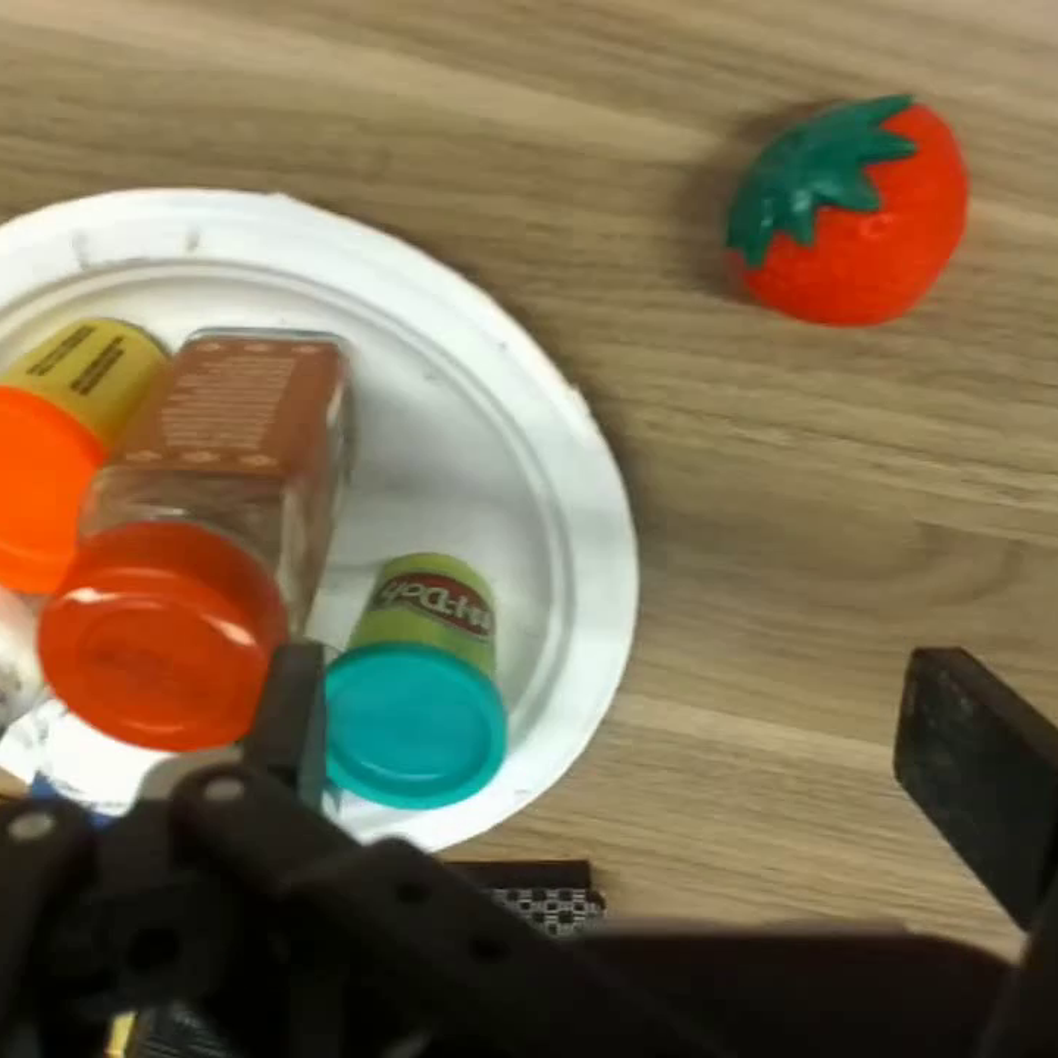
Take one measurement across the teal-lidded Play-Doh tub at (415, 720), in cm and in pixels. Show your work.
Physical span: about 6.7 cm
Endpoints: (418, 554), (418, 810)
Apparent span = 810 - 554 = 256 px
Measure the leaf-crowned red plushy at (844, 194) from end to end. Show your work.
Physical span: about 4.3 cm
Endpoints: (834, 105), (860, 326)
Apparent span = sqrt((860 - 834)^2 + (326 - 105)^2) = 223 px
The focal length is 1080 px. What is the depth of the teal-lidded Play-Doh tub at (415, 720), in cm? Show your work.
Distance from the camera = focal length * physical span / apparent span = 1080 * 6.7 / 256 = 28.3 cm
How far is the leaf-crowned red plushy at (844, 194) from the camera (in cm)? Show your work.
Distance from the camera = focal length * physical span / apparent span = 1080 * 4.3 / 223 = 20.8 cm
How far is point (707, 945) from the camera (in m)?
0.095
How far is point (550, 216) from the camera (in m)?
0.248
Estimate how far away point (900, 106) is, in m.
0.206
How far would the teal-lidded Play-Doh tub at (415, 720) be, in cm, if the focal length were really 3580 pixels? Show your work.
Distance from the camera = focal length * physical span / apparent span = 3580 * 6.7 / 256 = 93.7 cm
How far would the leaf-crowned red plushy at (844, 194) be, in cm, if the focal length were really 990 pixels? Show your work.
Distance from the camera = focal length * physical span / apparent span = 990 * 4.3 / 223 = 19.1 cm
